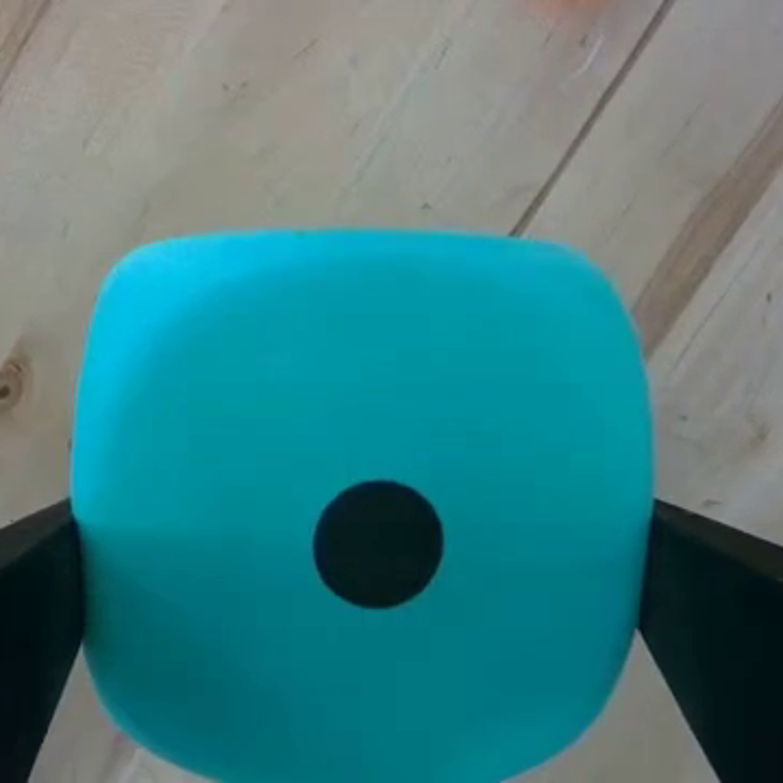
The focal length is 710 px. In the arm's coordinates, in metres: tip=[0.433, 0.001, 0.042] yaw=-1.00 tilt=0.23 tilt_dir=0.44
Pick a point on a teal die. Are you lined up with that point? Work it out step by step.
Teal die: pixel (362, 490)
Spot straight below the gripper: (362, 520)
Gap right in the picture ≈ -0.003 m
Gap up in the picture ≈ 0.009 m
Picture right, in the arm's axes = (cos(yaw), sin(yaw)) = (cos(-1.00), sin(-1.00)) = (0.540, -0.841)
Picture up, in the arm's axes = (-sin(yaw), cos(yaw)) = (0.841, 0.540)
Move = gap right × picture right + gap up × picture up = -0.003 × (0.540, -0.841) + 0.009 × (0.841, 0.540) = (0.006, 0.007) m
Goal = tip + move = (0.433, 0.001) + (0.006, 0.007) = (0.439, 0.008) m
Length of the move = √(0.006² + 0.007²) = 0.009 m
Lined up (within 0.02 m)? 0.009 < 0.02, so yes
